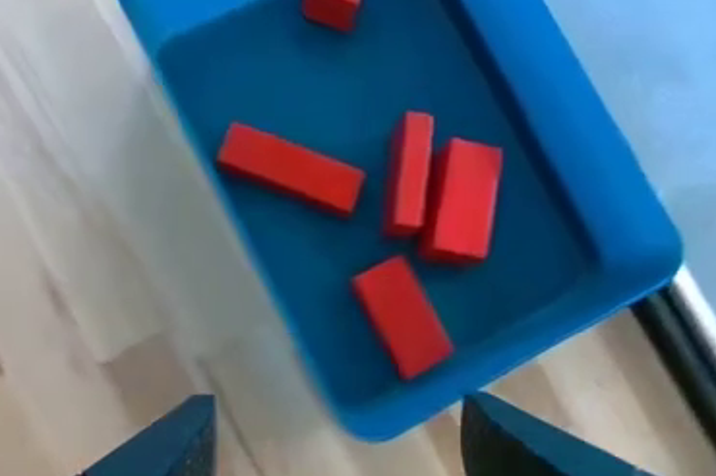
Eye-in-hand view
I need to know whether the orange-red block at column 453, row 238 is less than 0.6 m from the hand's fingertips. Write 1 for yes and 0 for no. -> 1
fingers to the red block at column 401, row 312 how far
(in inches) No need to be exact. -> Close to 9 in.
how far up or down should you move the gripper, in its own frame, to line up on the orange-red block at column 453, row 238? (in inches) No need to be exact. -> Move 1 in down.
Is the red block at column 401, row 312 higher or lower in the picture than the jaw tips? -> In the picture, the red block at column 401, row 312 appears higher than the jaw tips.
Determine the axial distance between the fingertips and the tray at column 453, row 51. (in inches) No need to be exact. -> The tray at column 453, row 51: 12 in.
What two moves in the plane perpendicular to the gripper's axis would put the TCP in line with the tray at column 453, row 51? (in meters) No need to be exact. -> Shift 0.09 m to the right and 0.07 m up.
